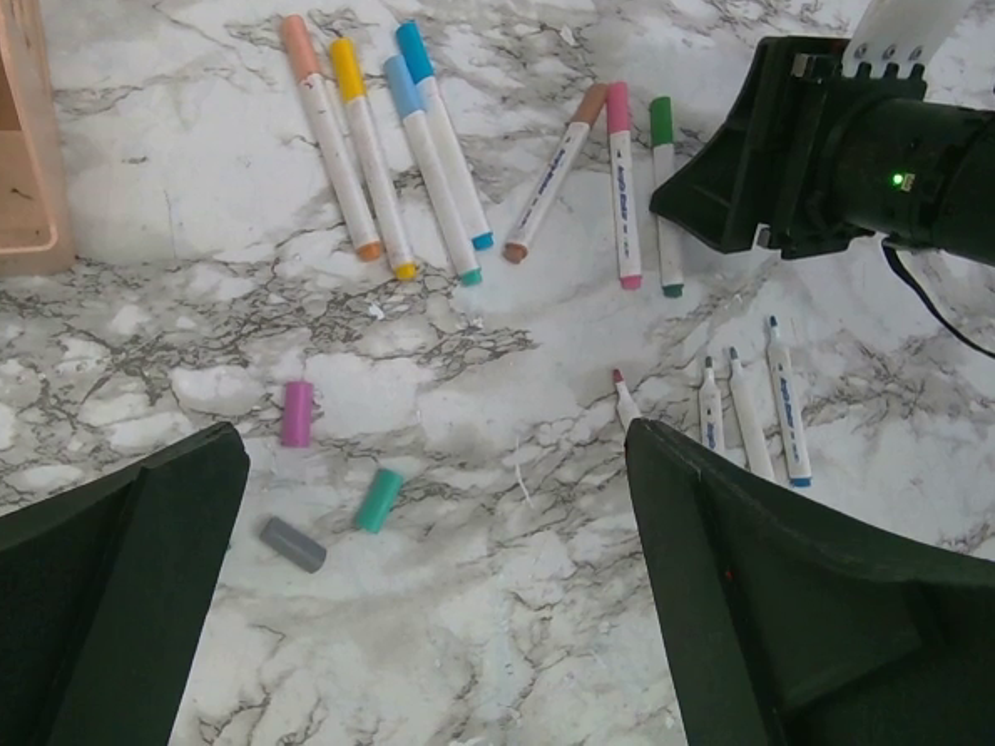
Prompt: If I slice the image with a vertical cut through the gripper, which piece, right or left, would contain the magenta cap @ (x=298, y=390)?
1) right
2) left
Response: 2)

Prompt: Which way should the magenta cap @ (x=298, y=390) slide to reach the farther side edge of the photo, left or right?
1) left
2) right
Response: 2)

